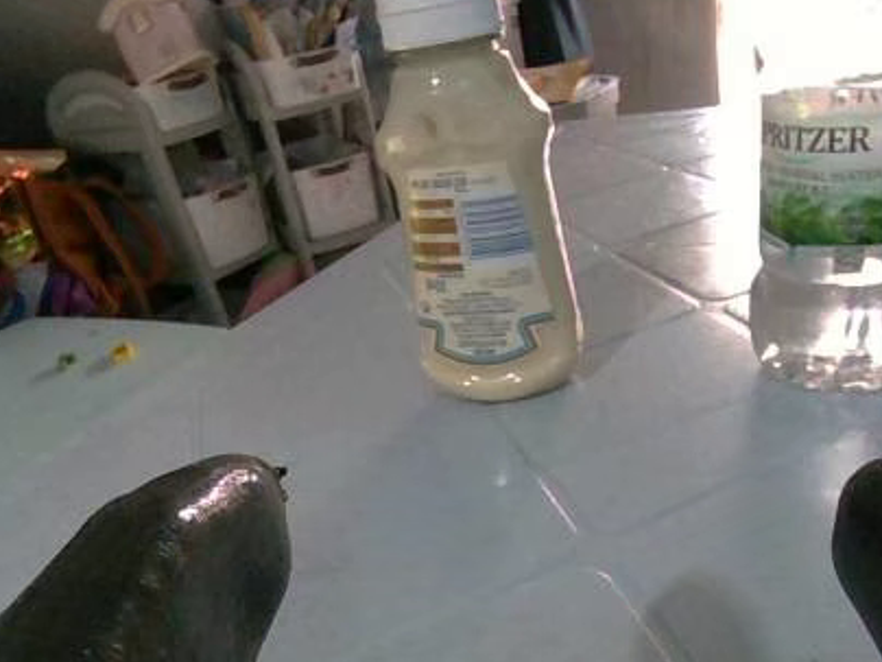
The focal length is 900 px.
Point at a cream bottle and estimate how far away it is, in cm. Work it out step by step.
Position in the image: (474, 191)
Edge pixels: (397, 197), (550, 175)
Span in the image = √((550 − 397)² + (197 − 175)²) = 155 px
Real span ≈ 5.1 cm
Distance = focal length × real span ÷ span in the image = 900 × 5.1 ÷ 155 = 29.6 cm
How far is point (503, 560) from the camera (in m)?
0.246
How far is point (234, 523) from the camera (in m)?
0.087
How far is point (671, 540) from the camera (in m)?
0.243
